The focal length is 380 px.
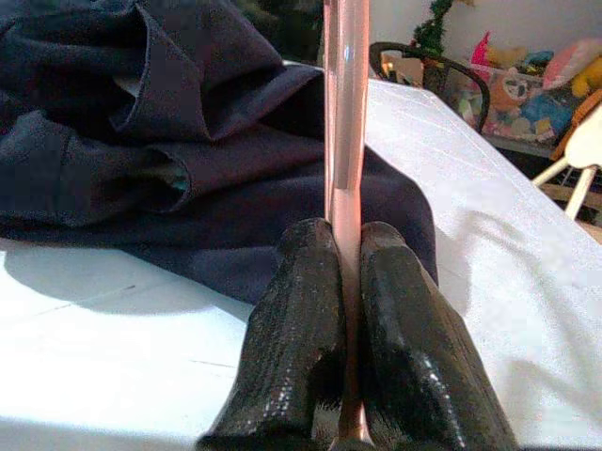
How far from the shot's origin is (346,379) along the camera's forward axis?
0.072m

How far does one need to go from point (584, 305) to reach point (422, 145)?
0.881ft

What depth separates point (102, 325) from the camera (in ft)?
0.476

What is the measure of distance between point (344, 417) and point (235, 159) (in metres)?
0.125

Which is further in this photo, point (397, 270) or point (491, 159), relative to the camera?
point (491, 159)

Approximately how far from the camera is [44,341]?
13.6 cm

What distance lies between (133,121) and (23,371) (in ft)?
0.309

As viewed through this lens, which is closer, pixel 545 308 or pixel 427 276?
pixel 427 276

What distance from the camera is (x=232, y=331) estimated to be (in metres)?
0.154

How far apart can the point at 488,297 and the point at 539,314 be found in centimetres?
2.7

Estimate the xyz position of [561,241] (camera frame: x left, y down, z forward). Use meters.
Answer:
(-0.196, 0.016, 0.287)

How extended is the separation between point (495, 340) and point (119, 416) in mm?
166

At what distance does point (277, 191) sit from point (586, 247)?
0.827ft

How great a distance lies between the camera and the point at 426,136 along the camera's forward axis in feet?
1.583

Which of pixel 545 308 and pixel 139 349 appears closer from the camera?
pixel 139 349

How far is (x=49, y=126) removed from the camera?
0.141m

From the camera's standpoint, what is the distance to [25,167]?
0.467ft

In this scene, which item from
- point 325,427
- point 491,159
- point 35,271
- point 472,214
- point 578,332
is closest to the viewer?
point 325,427

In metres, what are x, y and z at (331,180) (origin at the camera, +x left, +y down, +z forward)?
(-0.007, -0.010, 0.091)

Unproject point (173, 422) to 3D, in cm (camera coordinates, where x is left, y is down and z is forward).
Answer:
(4.0, 6.3, 12.0)

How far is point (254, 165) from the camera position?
0.588 ft

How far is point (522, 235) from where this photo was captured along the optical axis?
0.942ft

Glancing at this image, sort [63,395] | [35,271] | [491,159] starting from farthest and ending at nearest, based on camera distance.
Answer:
[491,159], [35,271], [63,395]
